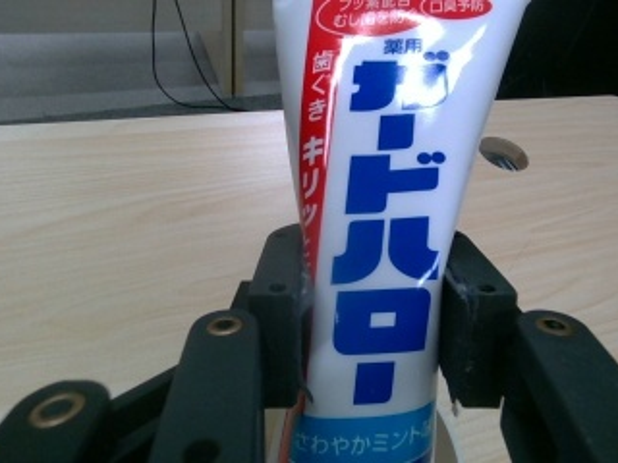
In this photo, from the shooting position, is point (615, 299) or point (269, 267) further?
point (615, 299)

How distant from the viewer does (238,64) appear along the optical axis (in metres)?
1.428

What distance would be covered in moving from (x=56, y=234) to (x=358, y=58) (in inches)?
10.03

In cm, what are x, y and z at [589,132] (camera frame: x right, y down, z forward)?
(30.1, -10.6, 43.5)

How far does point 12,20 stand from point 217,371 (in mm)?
1353

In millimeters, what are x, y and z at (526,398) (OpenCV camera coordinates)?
(35, 27, 67)

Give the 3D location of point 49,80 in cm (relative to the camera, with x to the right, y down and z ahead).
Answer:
(-81.0, -47.3, 132.6)

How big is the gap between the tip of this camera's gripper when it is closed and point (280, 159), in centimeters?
23.8

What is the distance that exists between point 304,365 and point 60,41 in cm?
175.2

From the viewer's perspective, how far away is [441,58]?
0.075 metres

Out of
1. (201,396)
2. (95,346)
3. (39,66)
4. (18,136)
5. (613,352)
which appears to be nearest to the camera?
(201,396)

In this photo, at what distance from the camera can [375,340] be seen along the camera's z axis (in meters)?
0.081

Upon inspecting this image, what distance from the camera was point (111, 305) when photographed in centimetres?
24.0

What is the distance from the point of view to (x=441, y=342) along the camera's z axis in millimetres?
85

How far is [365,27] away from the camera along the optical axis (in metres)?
0.074

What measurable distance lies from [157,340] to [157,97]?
4.230 feet

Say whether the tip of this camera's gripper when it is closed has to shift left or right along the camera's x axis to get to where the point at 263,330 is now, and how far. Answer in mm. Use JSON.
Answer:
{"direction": "left", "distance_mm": 21}

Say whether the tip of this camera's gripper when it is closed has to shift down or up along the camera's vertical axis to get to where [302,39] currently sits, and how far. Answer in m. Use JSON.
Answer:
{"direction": "up", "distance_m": 0.043}

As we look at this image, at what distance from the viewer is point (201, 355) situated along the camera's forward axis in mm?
64

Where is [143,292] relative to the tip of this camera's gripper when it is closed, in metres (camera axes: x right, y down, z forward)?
(-0.110, 0.028, 0.134)

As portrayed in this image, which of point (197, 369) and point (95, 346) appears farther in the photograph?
point (95, 346)

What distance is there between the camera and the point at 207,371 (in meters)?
0.061

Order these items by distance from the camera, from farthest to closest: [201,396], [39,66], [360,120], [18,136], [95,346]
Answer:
[39,66] > [18,136] > [95,346] > [360,120] > [201,396]

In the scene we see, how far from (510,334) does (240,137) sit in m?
0.306

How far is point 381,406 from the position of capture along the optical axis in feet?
0.268

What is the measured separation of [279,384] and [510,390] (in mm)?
41

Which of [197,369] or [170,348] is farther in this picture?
[170,348]
